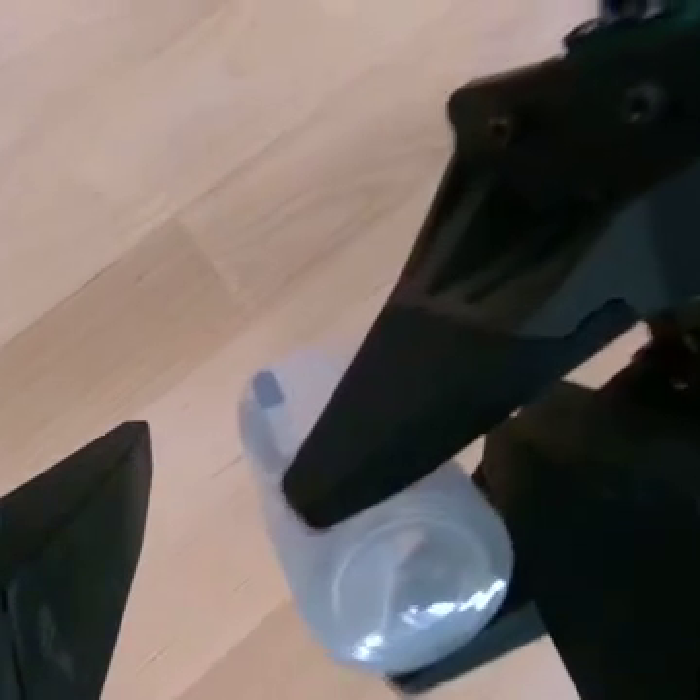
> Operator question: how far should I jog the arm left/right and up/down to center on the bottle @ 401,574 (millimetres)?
right by 9 mm, then down by 5 mm
